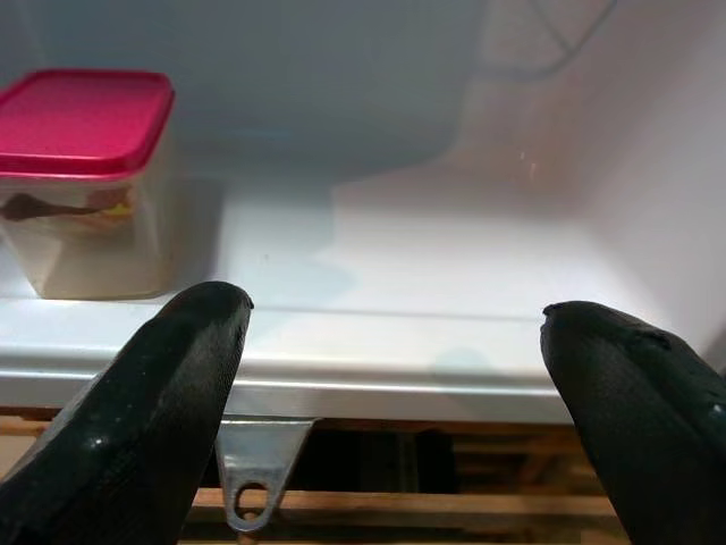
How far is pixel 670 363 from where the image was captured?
0.224 feet

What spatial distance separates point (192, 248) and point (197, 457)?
0.158 metres

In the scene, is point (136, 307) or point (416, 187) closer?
point (136, 307)

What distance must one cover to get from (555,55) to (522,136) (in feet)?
0.162

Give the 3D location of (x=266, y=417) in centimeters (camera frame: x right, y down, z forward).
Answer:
(-3.7, 5.7, 17.4)

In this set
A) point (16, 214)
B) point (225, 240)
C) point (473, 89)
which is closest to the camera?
point (16, 214)

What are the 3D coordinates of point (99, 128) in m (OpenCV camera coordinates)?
(-0.095, -0.050, 0.163)

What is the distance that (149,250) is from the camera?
0.181m

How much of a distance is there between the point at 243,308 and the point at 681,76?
18.4 centimetres

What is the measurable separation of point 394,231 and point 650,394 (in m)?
0.179

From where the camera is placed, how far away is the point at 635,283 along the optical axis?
0.626ft

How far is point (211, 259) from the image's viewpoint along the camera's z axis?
21.2 centimetres

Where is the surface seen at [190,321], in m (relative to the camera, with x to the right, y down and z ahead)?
(-0.029, 0.009, 0.075)

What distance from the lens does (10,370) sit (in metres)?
0.160

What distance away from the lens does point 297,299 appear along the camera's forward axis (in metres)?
0.193

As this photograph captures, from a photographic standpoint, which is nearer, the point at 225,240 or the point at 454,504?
the point at 454,504

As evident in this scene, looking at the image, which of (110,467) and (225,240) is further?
(225,240)

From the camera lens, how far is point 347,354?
0.555ft

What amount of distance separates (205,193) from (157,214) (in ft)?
0.248

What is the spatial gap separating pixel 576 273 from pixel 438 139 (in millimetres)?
137

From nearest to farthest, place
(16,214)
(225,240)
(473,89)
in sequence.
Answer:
(16,214)
(225,240)
(473,89)

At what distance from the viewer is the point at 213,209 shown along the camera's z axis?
245 millimetres

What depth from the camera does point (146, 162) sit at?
0.541ft
